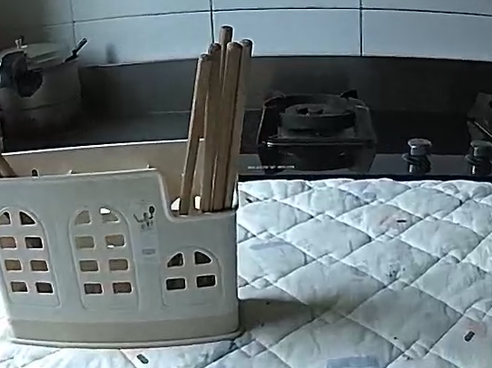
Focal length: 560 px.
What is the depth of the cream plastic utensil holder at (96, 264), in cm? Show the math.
Actual size ≈ 15.3 cm
Edge pixels: (99, 146), (112, 346)
Apparent size = √((112 − 99)² + (346 − 146)²) = 200 px
Depth = focal length × actual size / apparent size = 560 × 15.3 / 200 = 42.8 cm
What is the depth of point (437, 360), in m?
0.376
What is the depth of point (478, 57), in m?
1.106
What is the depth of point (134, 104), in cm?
122.6
